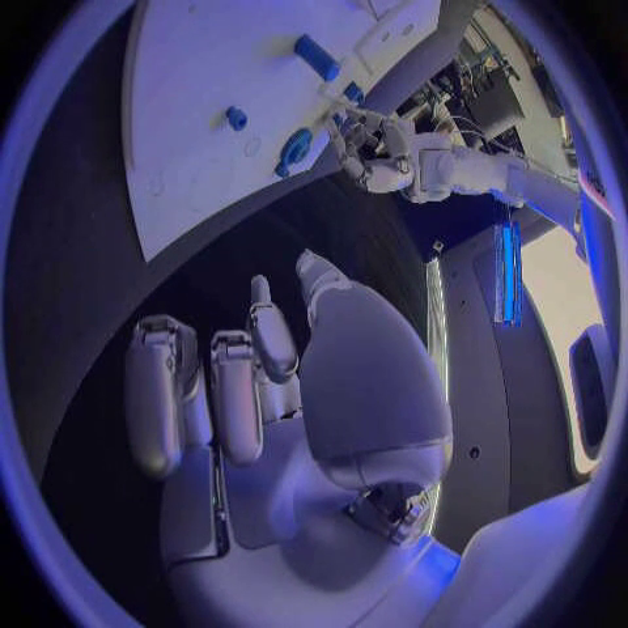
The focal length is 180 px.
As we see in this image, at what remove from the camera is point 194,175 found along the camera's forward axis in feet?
0.429

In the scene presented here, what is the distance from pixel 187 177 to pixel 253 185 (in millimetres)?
140

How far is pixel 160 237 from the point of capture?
0.147 metres

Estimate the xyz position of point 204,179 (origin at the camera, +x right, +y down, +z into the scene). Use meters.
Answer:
(-0.112, -0.114, 0.148)

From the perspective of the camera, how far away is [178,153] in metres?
0.095

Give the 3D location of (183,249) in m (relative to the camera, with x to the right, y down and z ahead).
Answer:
(-0.201, -0.082, 0.233)

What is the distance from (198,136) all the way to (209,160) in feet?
0.120

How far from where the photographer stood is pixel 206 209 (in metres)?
0.192

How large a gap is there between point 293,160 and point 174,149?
8.08 inches

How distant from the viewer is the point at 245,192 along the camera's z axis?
0.805 feet

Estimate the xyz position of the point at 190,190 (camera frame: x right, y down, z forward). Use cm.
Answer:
(-12.3, -10.2, 14.1)

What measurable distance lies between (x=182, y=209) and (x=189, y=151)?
0.214 feet

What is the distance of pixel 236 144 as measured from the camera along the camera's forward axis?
0.476ft

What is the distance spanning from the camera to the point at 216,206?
0.206 metres

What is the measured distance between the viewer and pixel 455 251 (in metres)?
2.288

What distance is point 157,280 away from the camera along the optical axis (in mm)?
213
